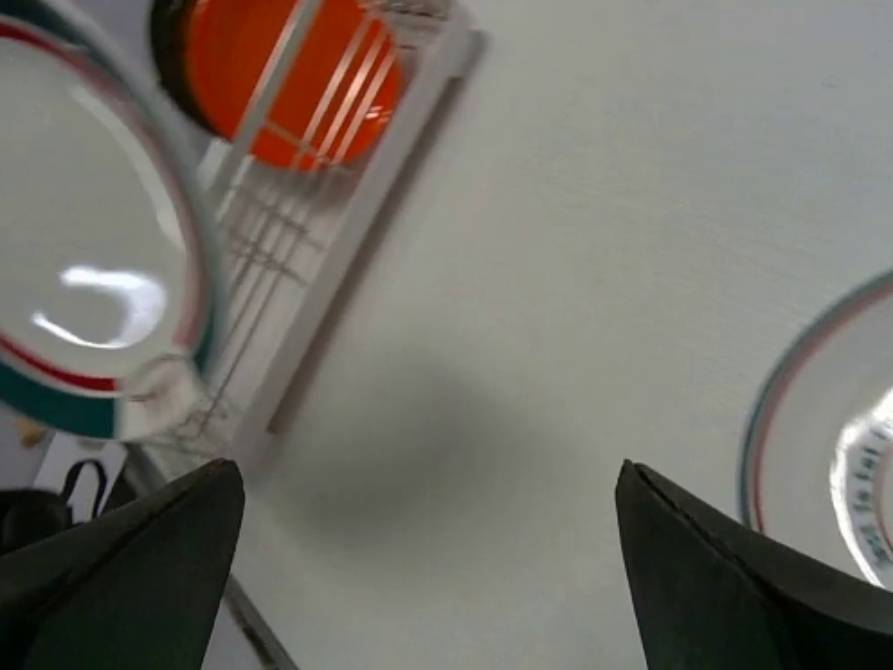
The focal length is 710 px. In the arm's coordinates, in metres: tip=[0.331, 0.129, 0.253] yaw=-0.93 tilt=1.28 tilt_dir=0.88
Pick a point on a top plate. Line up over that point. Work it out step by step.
Top plate: pixel (49, 242)
Where the gripper would land: (769, 555)
Error right in the picture ≈ -0.222 m
Error up in the picture ≈ 0.131 m
Picture right, in the arm's axes = (cos(yaw), sin(yaw)) = (cos(-0.93), sin(-0.93)) = (0.598, -0.802)
Picture up, in the arm's axes = (-sin(yaw), cos(yaw)) = (0.802, 0.598)
Move = error right · picture right + error up · picture up = -0.222 · (0.598, -0.802) + 0.131 · (0.802, 0.598) = (-0.028, 0.256) m
Target = tip + move = (0.331, 0.129) + (-0.028, 0.256) = (0.303, 0.385) m
Length of the move = √((-0.028)² + 0.256²) = 0.258 m
Lined up before moving (within 0.02 m)? 0.258 ≥ 0.02, so no
